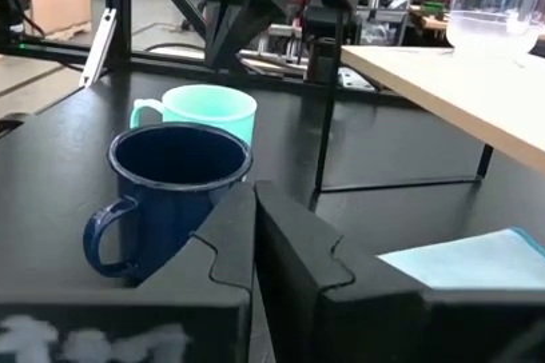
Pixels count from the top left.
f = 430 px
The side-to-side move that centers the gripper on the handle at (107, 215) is 0.08 m left.
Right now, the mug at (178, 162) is 0.25 m from the gripper tips.
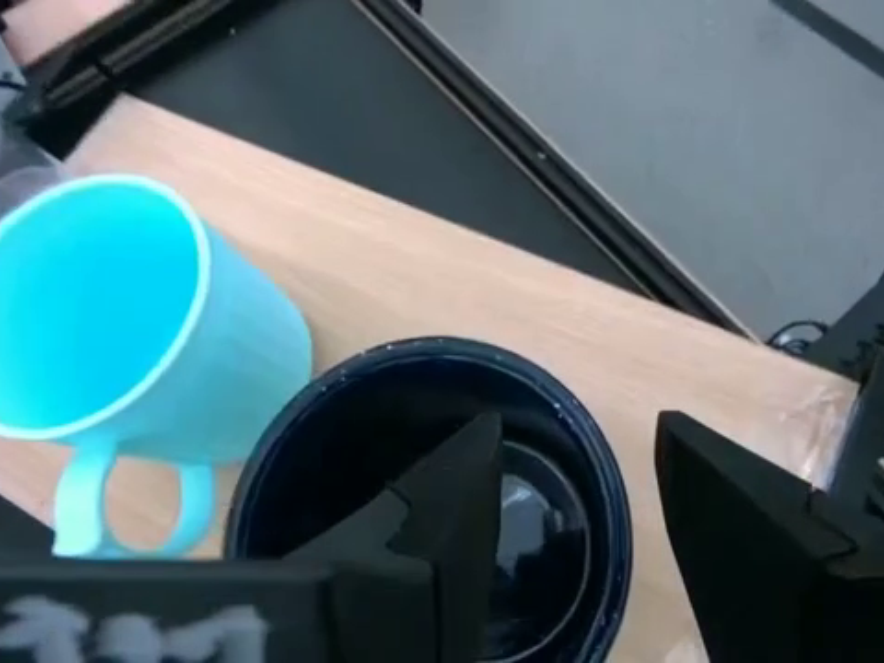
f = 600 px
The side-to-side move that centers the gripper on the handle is 0.13 m left.
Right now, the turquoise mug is 0.19 m from the gripper tips.
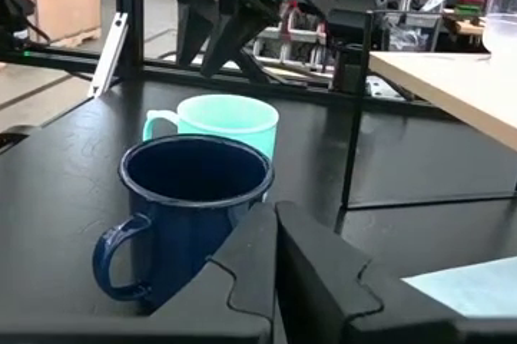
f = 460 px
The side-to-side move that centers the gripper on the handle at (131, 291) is 0.07 m left.
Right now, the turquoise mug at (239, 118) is 0.32 m from the gripper tips.
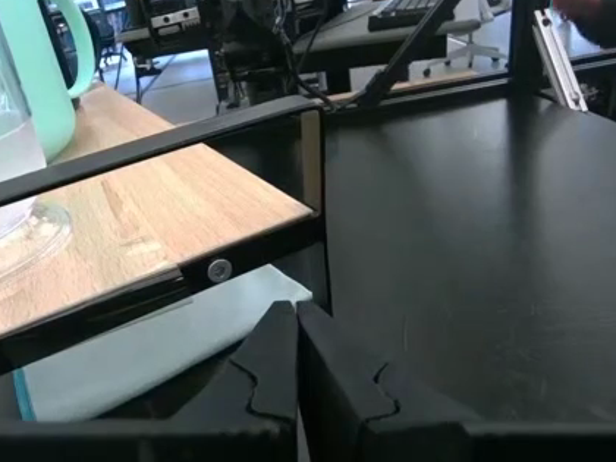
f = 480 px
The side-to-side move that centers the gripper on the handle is 0.11 m left.
